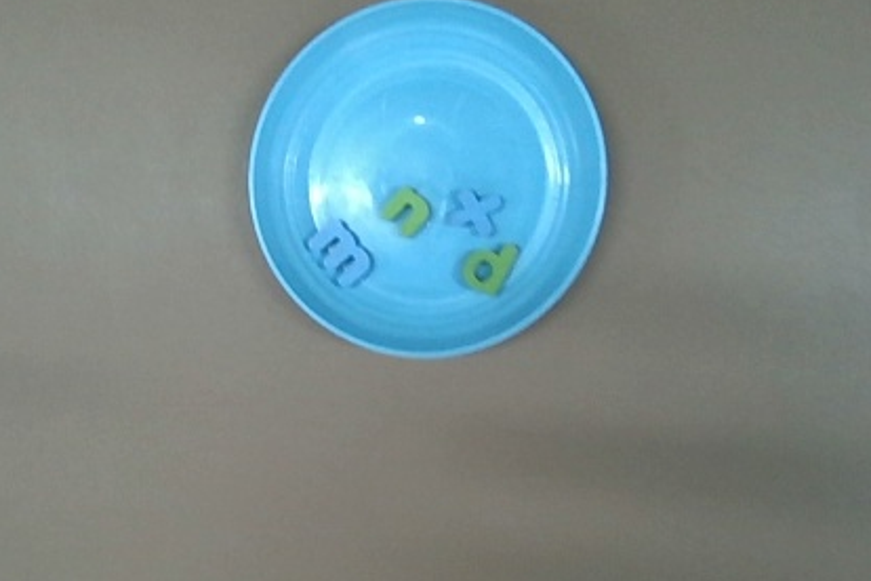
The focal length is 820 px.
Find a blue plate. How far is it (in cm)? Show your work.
Pixel: (430, 146)
Opposite edges: (251, 176), (604, 176)
Apparent size = 604 - 251 = 353 px
Actual size ≈ 19.7 cm
Distance from the camera = focal length * actual size / apparent size = 820 * 19.7 / 353 = 45.8 cm
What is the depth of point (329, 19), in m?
0.476
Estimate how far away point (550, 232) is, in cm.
46.7
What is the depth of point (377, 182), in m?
0.480
